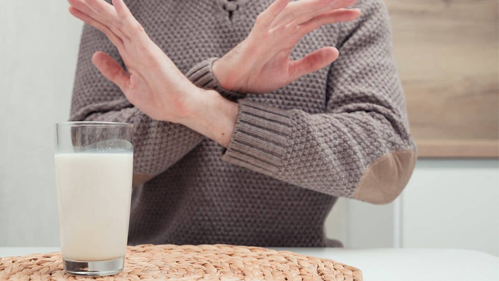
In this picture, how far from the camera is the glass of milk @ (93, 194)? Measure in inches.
30.9
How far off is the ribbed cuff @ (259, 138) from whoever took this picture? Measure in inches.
39.3
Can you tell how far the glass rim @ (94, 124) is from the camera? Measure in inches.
30.5
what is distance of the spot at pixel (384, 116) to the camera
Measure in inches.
43.1
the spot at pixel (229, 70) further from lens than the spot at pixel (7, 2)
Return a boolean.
false
